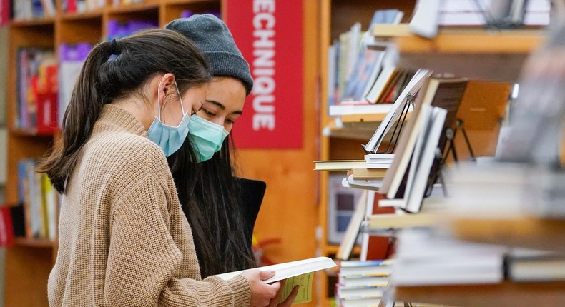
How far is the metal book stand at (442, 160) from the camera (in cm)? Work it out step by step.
Edges: (458, 117), (429, 196)
Actual size ≈ 15.3 cm
Apparent size = √((458 − 429)² + (196 − 117)²) = 84 px
Focal length ≈ 1560 px
Depth = focal length × actual size / apparent size = 1560 × 15.3 / 84 = 284.1 cm
